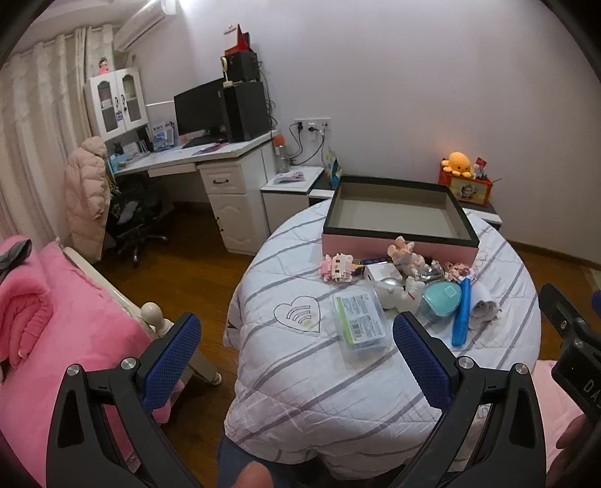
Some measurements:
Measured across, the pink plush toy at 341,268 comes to 57 millimetres.
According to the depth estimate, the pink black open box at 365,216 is 486 millimetres from the camera.
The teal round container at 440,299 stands 26 millimetres high.
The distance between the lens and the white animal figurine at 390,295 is 279 millimetres.
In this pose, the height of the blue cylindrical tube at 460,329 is 28 millimetres.
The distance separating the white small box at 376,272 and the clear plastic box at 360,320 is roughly 100 millimetres.
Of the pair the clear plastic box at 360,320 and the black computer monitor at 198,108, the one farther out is the black computer monitor.
